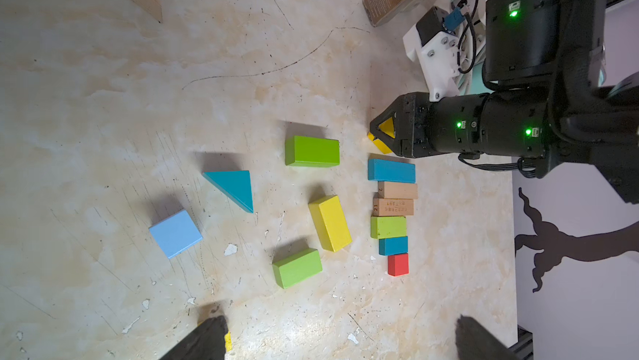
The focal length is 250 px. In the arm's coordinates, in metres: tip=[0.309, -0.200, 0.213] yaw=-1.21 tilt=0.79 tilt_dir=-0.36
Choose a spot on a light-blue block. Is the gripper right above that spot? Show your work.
Light-blue block: pixel (175, 232)
Going straight down, the gripper lands at: (233, 260)
Gap right in the picture ≈ -0.053 m
Gap up in the picture ≈ 0.031 m
Picture right, in the arm's axes = (cos(yaw), sin(yaw)) = (cos(-1.21), sin(-1.21)) = (0.353, -0.936)
Picture up, in the arm's axes = (-sin(yaw), cos(yaw)) = (0.936, 0.353)
Move = gap right × picture right + gap up × picture up = -0.053 × (0.353, -0.936) + 0.031 × (0.936, 0.353) = (0.010, 0.061) m
Goal = tip + move = (0.309, -0.200) + (0.010, 0.061) = (0.319, -0.139) m
Length of the move = √(0.010² + 0.061²) = 0.062 m
Lined up (within 0.02 m)? 0.062 ≥ 0.02, so no
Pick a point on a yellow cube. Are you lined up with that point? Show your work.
Yellow cube: pixel (327, 210)
Going straight down, the gripper lands at: (233, 260)
Gap right in the picture ≈ 0.099 m
Gap up in the picture ≈ 0.049 m
Picture right, in the arm's axes = (cos(yaw), sin(yaw)) = (cos(-1.21), sin(-1.21)) = (0.353, -0.936)
Picture up, in the arm's axes = (-sin(yaw), cos(yaw)) = (0.936, 0.353)
Move = gap right × picture right + gap up × picture up = 0.099 × (0.353, -0.936) + 0.049 × (0.936, 0.353) = (0.081, -0.075) m
Goal = tip + move = (0.309, -0.200) + (0.081, -0.075) = (0.390, -0.275) m
Length of the move = √(0.081² + (-0.075)²) = 0.110 m
Lined up (within 0.02 m)? 0.110 ≥ 0.02, so no
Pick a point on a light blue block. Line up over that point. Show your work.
Light blue block: pixel (383, 171)
Going straight down, the gripper lands at: (233, 260)
Gap right in the picture ≈ 0.203 m
Gap up in the picture ≈ 0.106 m
Picture right, in the arm's axes = (cos(yaw), sin(yaw)) = (cos(-1.21), sin(-1.21)) = (0.353, -0.936)
Picture up, in the arm's axes = (-sin(yaw), cos(yaw)) = (0.936, 0.353)
Move = gap right × picture right + gap up × picture up = 0.203 × (0.353, -0.936) + 0.106 × (0.936, 0.353) = (0.171, -0.153) m
Goal = tip + move = (0.309, -0.200) + (0.171, -0.153) = (0.480, -0.353) m
Length of the move = √(0.171² + (-0.153)²) = 0.229 m
Already lined up (within 0.02 m)? 0.229 ≥ 0.02, so no
